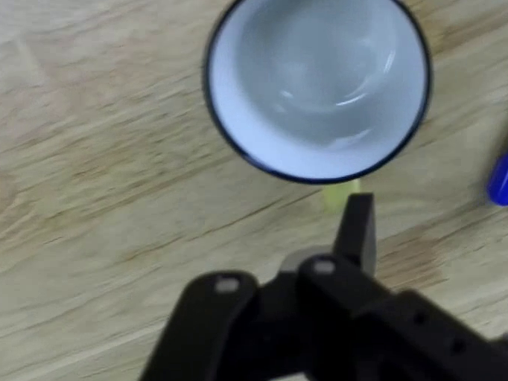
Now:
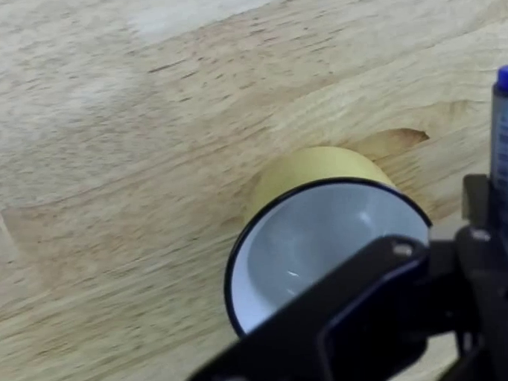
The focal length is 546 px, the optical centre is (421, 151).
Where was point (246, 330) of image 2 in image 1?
[234, 126]
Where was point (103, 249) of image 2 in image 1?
[119, 75]
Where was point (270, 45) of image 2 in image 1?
out of view
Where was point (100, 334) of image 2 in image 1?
[129, 160]
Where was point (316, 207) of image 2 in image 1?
[320, 31]
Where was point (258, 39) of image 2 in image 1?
out of view
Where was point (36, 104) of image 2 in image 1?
out of view
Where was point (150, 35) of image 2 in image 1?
out of view
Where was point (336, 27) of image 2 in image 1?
out of view
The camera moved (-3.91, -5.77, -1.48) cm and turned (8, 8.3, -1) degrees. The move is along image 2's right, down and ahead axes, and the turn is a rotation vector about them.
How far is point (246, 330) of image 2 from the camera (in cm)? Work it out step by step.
Same point in image 1: (234, 126)
Lens distortion: small
With the camera's turn undone = (234, 126) rotated by (-8, -8.3, 1) degrees = (139, 199)
Disparity in y = 199 - 330 = -131 px
Pixels from centre = 199 - 151 = 48 px
Depth = (focal length × move down - pixels from centre × move ahead) / disparity = (546 × (-5.77) - 48 × (-1.48)) / (-131) = (-3150.42 - (-71.04)) / (-131) = -3079.38 / (-131) = 23.5 cm
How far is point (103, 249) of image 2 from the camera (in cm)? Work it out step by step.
Same point in image 1: (119, 75)
Lens distortion: small
With the camera's turn undone = (119, 75) rotated by (-8, -8.3, 1) degrees = (11, 142)
Disparity in y = 142 - 249 = -107 px
Pixels from centre = 142 - 151 = -9 px
Depth = (focal length × move down - pixels from centre × move ahead) / disparity = (546 × (-5.77) - (-9) × (-1.48)) / (-107) = (-3150.42 - 13.32) / (-107) = -3163.74 / (-107) = 29.6 cm
